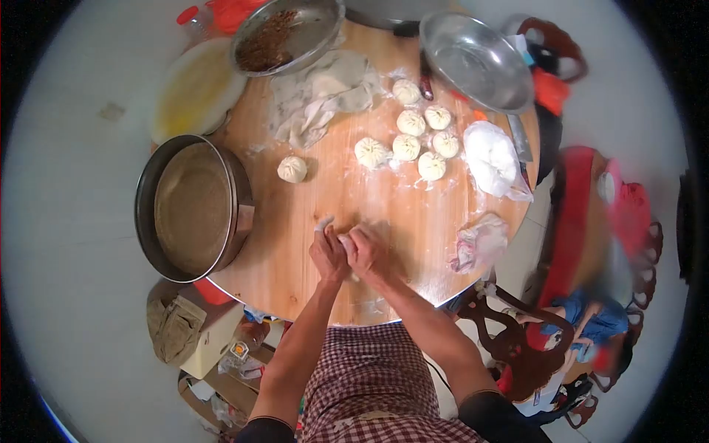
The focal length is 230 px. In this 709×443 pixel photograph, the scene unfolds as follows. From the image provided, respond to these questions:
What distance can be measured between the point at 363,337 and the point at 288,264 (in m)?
0.324

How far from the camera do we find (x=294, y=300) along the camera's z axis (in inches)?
21.80

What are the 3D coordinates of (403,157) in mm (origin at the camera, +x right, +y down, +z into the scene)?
(134, -163, 511)

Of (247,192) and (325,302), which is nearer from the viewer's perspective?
(325,302)

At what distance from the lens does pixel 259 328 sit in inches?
42.60

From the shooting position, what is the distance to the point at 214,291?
847 millimetres

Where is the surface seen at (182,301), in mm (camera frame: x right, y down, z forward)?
(-654, 298, 694)

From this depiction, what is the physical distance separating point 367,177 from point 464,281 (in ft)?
1.240

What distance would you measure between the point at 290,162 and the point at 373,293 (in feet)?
1.220

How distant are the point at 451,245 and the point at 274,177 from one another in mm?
482

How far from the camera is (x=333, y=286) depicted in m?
0.454

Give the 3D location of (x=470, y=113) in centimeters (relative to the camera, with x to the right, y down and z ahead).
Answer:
(35.2, -32.2, 51.8)

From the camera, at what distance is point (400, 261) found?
54.5 cm

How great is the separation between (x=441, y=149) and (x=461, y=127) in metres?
0.117

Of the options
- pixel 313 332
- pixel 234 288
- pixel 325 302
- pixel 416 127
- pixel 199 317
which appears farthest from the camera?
pixel 199 317

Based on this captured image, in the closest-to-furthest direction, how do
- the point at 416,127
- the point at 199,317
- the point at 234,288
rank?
1. the point at 416,127
2. the point at 234,288
3. the point at 199,317

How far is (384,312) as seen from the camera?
0.557 m

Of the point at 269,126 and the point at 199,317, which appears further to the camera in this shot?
the point at 199,317

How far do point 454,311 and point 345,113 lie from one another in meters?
0.867

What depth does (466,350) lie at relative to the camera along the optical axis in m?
0.301

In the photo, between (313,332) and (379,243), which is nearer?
(313,332)

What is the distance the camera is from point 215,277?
542 millimetres

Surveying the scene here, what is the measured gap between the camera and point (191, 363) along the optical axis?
680 mm
